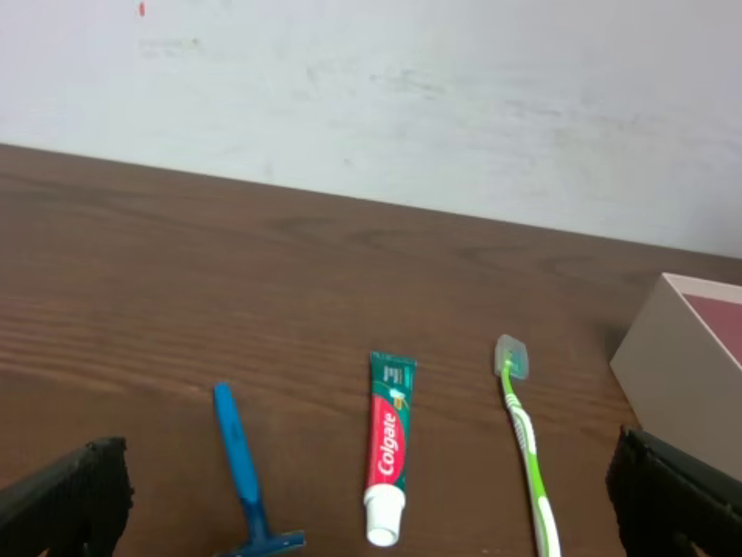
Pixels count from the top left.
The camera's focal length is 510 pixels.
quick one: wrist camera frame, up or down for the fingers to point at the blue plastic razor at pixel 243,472 down
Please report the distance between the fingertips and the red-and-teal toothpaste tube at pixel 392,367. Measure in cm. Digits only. 26.0
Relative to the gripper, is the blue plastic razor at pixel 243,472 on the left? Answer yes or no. Yes
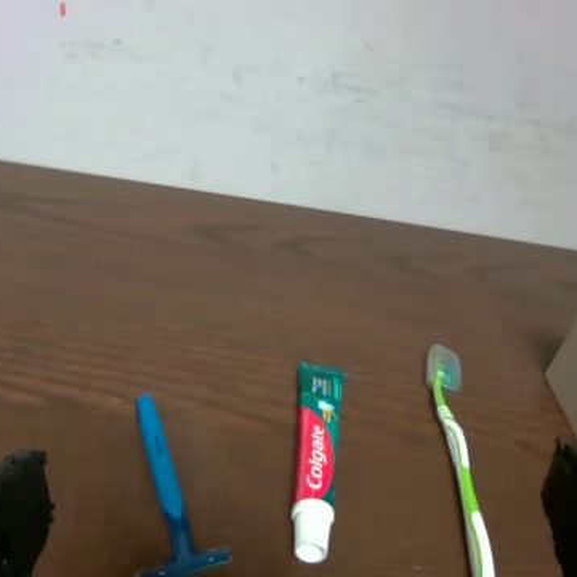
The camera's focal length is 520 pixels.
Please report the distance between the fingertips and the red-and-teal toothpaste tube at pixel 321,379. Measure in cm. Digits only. 26.0
